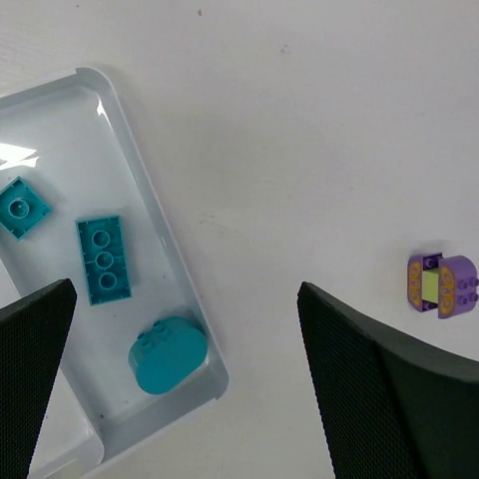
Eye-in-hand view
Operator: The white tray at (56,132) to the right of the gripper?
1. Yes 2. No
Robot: 2
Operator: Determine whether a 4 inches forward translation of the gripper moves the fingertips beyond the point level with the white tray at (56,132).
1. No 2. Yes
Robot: 1
